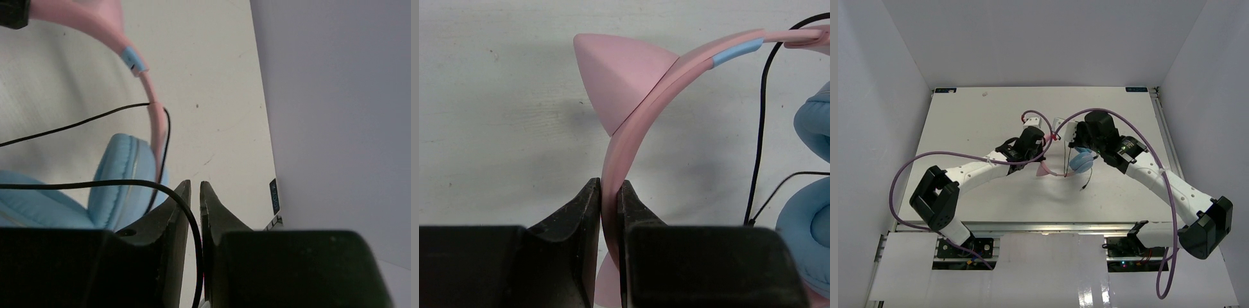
Question: Is the ear cup at column 113, row 163 located on the left relative to the gripper in this image? Answer yes or no.
Answer: yes

Question: Would a 6 cm advance of the TCP along its approach vector fall short of the ear cup at column 113, row 163? Answer yes or no.
Answer: no

